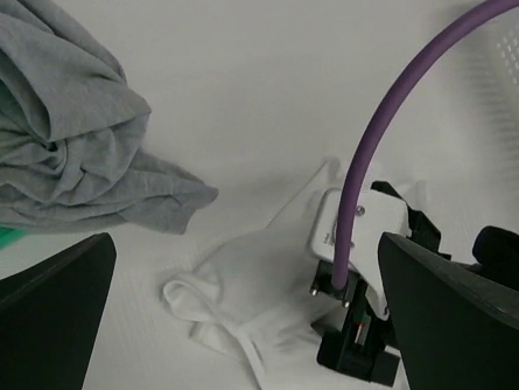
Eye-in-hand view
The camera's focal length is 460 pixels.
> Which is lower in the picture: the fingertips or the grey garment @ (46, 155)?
The fingertips are lower in the picture.
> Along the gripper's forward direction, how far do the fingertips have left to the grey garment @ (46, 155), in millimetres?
141 mm along the approach axis.
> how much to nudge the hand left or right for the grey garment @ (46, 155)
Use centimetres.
From here, 14.3 cm to the left.
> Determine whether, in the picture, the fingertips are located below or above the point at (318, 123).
In the picture, the fingertips are below the point at (318, 123).
